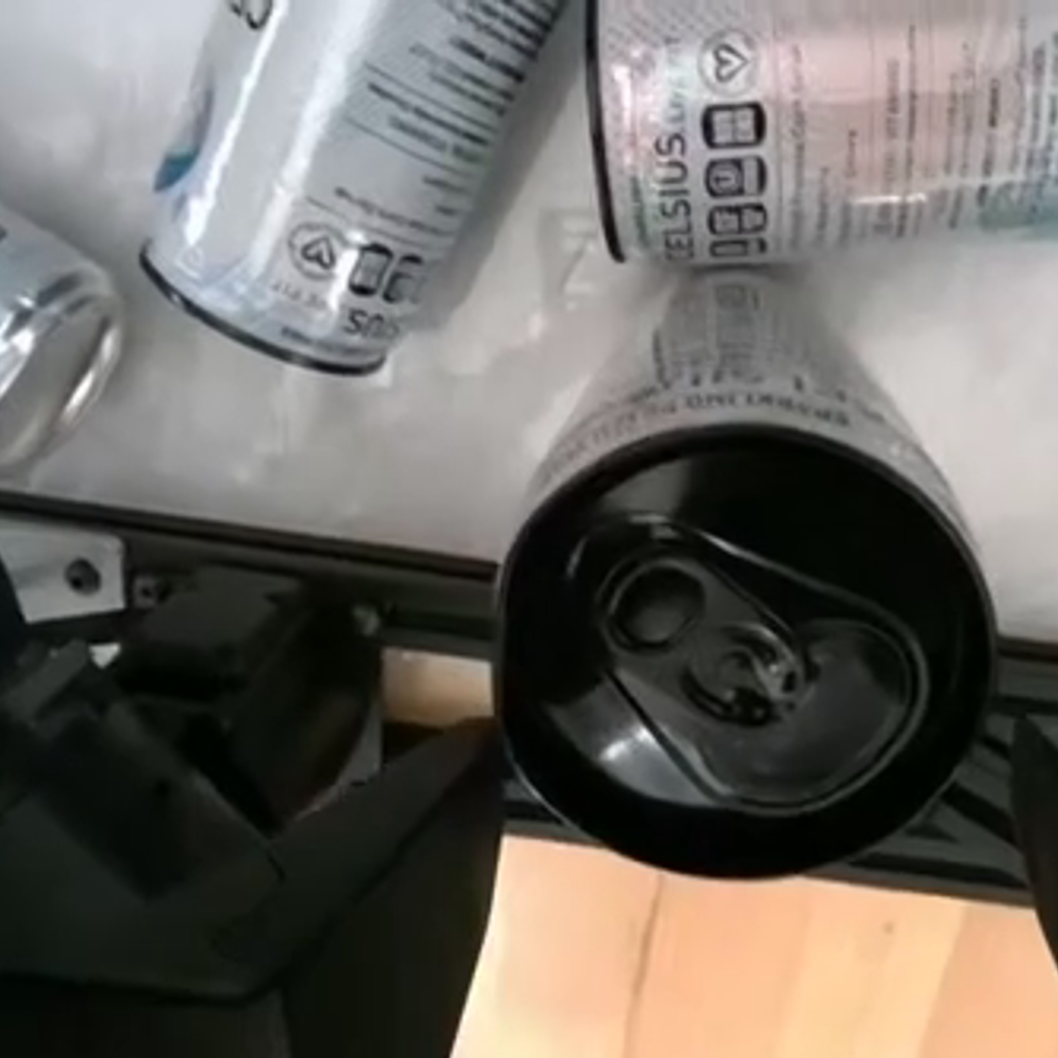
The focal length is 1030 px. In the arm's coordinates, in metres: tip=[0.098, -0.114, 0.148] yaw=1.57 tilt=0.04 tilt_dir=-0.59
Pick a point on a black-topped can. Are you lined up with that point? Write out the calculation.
Black-topped can: pixel (742, 647)
Spot straight below the gripper: (747, 730)
Gap right in the picture ≈ -0.001 m
Gap up in the picture ≈ 0.010 m
Picture right, in the arm's axes = (cos(yaw), sin(yaw)) = (cos(1.57), sin(1.57)) = (0.001, 1.000)
Picture up, in the arm's axes = (-sin(yaw), cos(yaw)) = (-1.000, 0.001)
Move = gap right * picture right + gap up * picture up = -0.001 * (0.001, 1.000) + 0.010 * (-1.000, 0.001) = (-0.010, -0.001) m
New position = tip + move = (0.098, -0.114) + (-0.010, -0.001) = (0.088, -0.115) m
Distance to move = sqrt((-0.010)^2 + (-0.001)^2) = 0.010 m
Lined up (within 0.02 m)? 0.010 < 0.02, so yes
